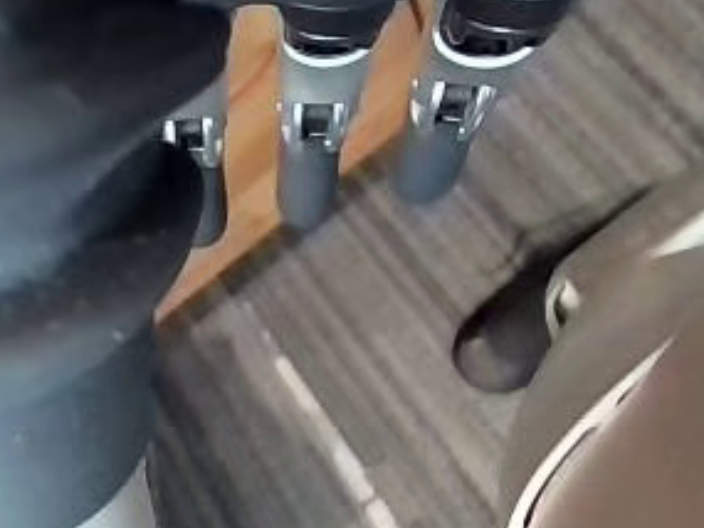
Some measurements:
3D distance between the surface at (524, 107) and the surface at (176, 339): 33.4 cm
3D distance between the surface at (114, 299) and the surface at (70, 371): 0.8 cm
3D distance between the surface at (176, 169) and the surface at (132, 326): 1.6 cm
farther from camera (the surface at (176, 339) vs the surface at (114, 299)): the surface at (176, 339)
